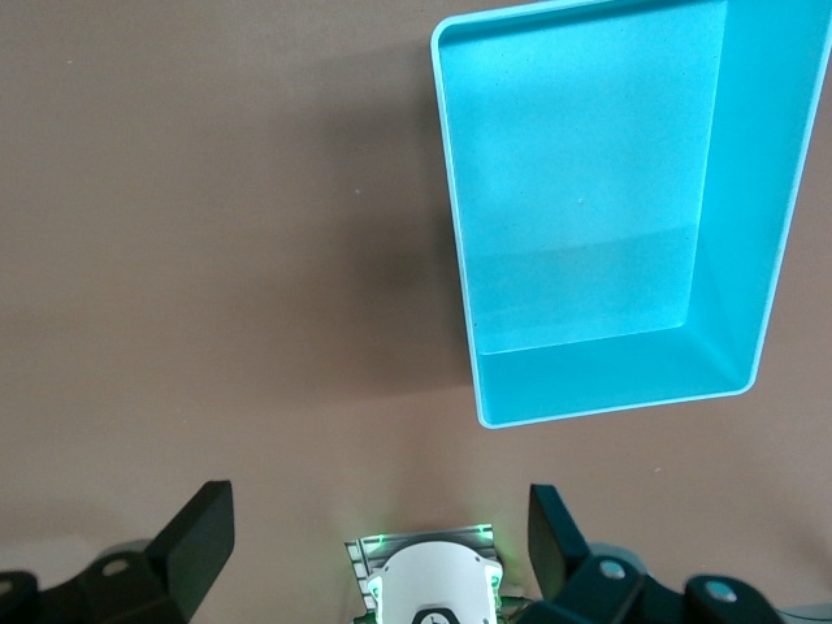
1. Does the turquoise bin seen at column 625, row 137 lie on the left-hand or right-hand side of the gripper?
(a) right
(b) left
(a)
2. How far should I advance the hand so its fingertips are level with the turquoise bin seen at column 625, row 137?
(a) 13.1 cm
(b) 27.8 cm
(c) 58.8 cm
(b)
